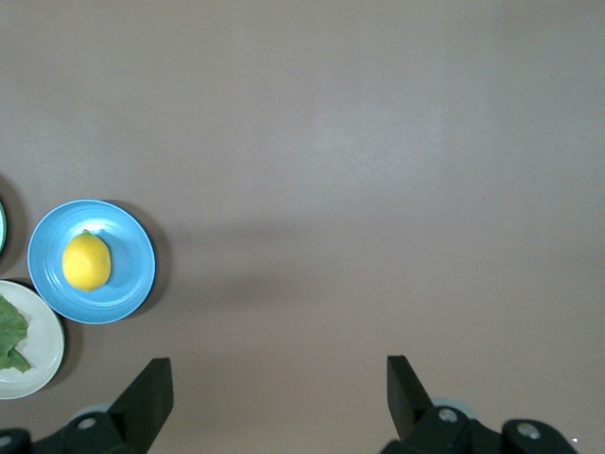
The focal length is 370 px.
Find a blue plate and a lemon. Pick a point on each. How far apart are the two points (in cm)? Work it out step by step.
Blue plate: at (127, 288), depth ≈ 58.7 cm
Lemon: at (87, 259), depth ≈ 53.0 cm
Offset in the image plane ≈ 6.1 cm
Depth offset = 58.7 - 53.0 = 5.7 cm
Distance = √(offset in the image plane² + depth offset²) = √(6.1² + 5.7²) = 8.3 cm
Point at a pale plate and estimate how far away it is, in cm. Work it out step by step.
Location: (43, 347)
Opposite edges: (32, 291), (32, 392)
Apparent size = 392 - 291 = 101 px
Actual size ≈ 17.0 cm
Depth = focal length · actual size / apparent size = 370 · 17.0 / 101 = 62.3 cm
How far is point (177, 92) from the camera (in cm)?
57.0
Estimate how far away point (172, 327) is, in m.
0.608
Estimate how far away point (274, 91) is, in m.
0.569
